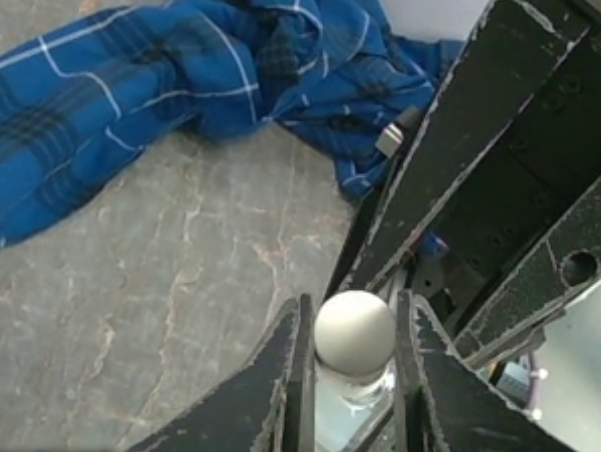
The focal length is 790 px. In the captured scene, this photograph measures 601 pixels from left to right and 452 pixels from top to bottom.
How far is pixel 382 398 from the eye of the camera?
0.190m

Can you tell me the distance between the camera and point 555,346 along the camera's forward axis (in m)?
0.703

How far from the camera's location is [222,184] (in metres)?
0.638

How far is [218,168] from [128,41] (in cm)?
12.0

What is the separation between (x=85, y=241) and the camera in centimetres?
56.0

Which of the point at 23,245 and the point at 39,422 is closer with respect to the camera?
the point at 39,422

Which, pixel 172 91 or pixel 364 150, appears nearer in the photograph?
pixel 172 91

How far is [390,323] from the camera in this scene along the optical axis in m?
0.140

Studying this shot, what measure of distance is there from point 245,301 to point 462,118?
418mm

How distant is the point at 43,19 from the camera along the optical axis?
0.647 m

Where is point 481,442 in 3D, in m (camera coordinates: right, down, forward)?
(0.019, 0.023, 0.081)

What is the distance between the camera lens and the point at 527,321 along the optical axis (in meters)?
0.192

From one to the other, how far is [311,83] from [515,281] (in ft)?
1.563

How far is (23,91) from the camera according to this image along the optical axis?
0.563 metres

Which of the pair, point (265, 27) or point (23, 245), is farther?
point (265, 27)

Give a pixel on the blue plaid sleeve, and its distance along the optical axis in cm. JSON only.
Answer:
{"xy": [15, 158], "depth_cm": 51.3}

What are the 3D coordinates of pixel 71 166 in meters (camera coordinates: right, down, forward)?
(-0.156, -0.041, 0.555)

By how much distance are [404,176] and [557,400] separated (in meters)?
0.539
